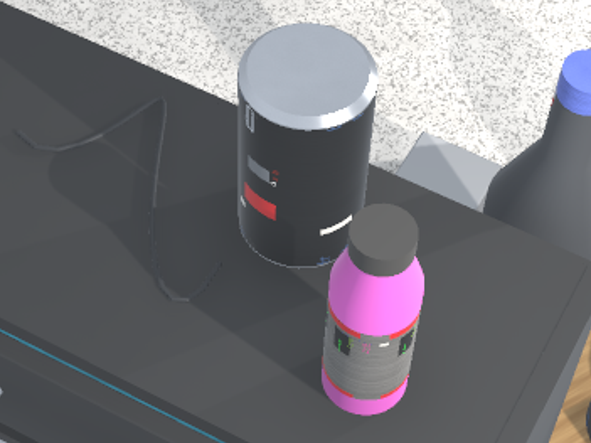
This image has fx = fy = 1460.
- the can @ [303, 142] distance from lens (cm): 68
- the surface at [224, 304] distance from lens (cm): 75
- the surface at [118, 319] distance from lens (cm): 75
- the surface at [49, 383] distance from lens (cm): 74
